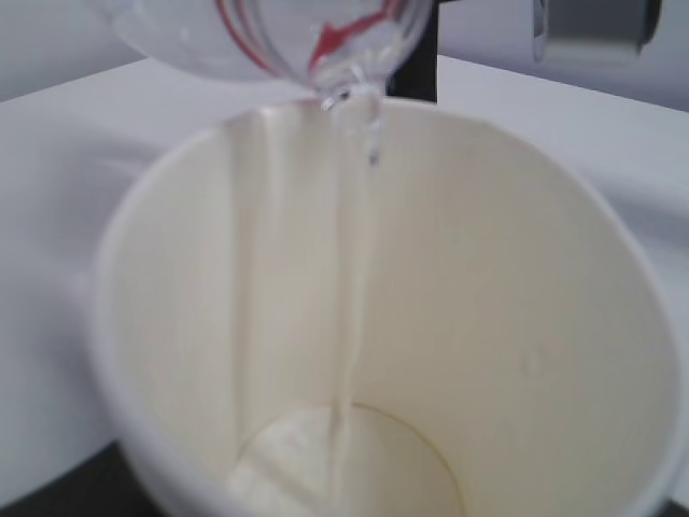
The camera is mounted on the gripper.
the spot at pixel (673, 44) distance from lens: 0.51 meters
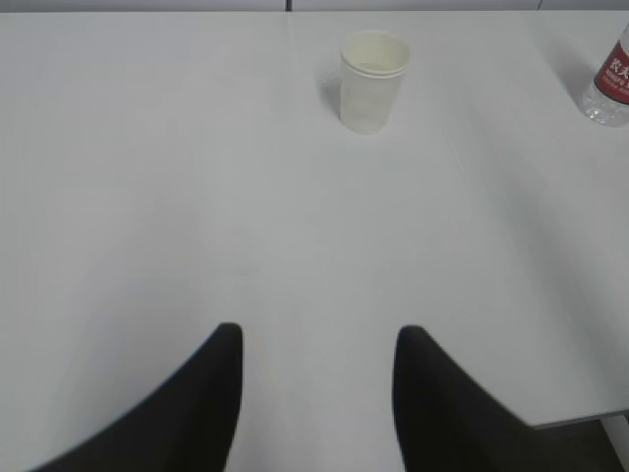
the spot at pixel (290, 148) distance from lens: 0.49 meters
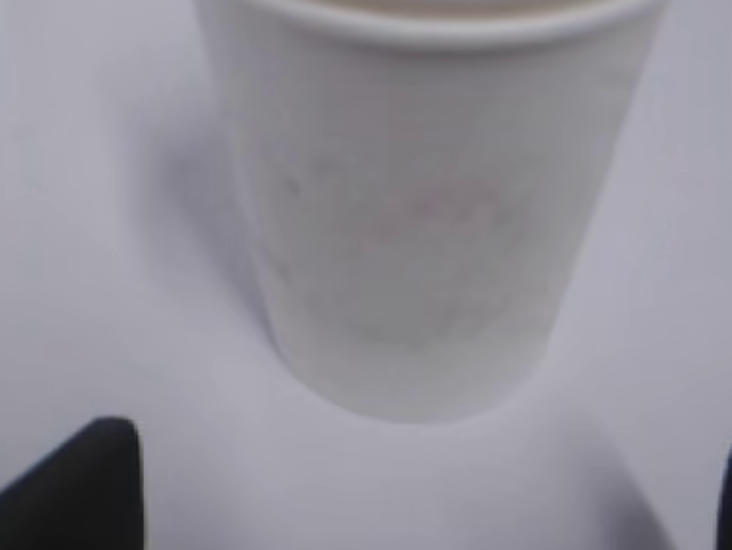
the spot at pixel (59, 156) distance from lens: 0.21 meters
